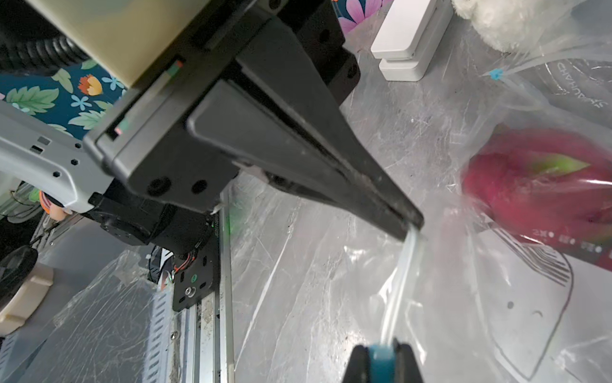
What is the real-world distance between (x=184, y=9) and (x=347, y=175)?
75mm

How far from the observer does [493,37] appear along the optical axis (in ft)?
1.029

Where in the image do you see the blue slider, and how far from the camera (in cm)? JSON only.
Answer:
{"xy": [382, 375], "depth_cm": 8.2}

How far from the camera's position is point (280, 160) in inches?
4.41

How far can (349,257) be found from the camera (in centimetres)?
35.8

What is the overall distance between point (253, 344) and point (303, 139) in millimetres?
324

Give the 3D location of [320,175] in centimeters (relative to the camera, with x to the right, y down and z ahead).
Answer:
(0.6, -0.5, 11.3)

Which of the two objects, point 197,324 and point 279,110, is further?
point 197,324

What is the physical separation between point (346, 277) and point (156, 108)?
0.273m

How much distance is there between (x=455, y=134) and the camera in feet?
1.148

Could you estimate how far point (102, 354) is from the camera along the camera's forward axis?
53.4 cm

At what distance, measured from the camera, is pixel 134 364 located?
18.94 inches

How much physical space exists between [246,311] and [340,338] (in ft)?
0.457

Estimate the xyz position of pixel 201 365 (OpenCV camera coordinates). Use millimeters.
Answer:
(-115, 188, 410)

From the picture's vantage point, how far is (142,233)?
0.467 metres

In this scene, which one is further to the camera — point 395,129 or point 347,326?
point 395,129

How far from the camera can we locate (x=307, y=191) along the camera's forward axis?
0.145 m

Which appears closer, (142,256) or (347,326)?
(347,326)
